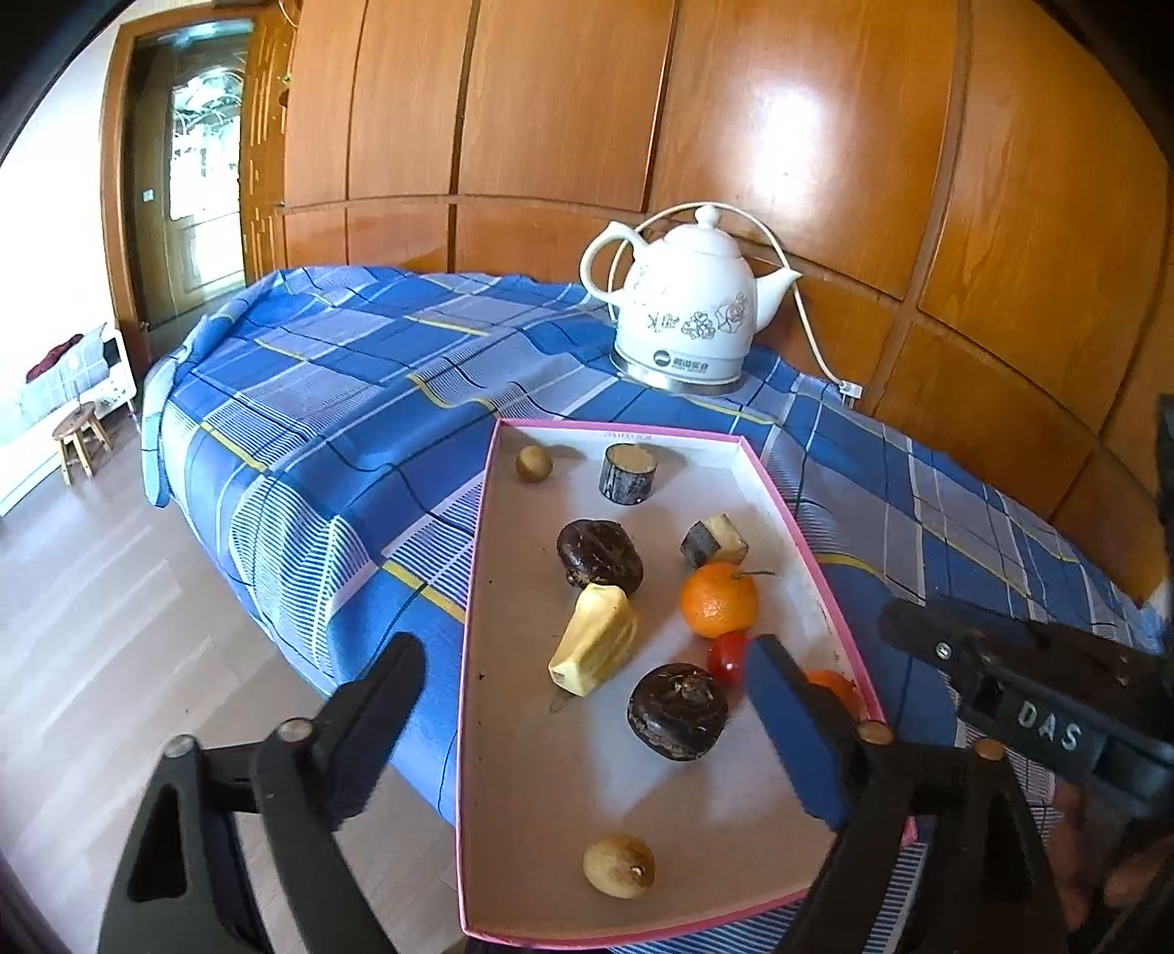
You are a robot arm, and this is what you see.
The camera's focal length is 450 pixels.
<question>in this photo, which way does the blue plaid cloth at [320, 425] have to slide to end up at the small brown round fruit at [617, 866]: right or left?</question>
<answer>right</answer>
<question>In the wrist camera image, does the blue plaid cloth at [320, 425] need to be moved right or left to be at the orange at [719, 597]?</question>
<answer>right</answer>
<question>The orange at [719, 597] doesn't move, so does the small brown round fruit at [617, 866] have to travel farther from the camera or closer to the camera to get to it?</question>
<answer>farther</answer>
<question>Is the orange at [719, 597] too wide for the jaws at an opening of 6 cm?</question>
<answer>no</answer>
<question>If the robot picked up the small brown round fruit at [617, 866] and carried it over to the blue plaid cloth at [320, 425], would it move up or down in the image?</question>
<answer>up</answer>
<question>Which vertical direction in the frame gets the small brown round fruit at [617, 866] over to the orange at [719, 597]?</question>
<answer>up</answer>
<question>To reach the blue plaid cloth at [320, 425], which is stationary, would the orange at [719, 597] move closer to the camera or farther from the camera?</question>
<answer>farther</answer>
